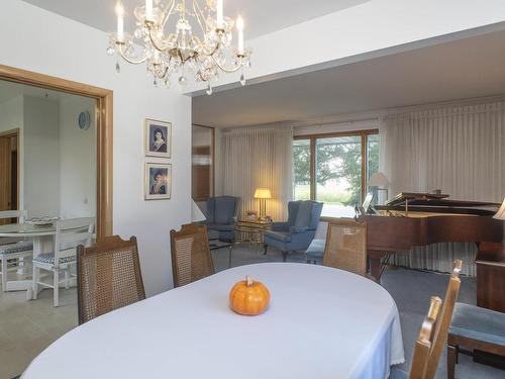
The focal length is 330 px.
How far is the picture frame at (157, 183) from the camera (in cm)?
311.7
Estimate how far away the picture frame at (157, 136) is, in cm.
311.3
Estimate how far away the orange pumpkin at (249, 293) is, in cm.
139.0
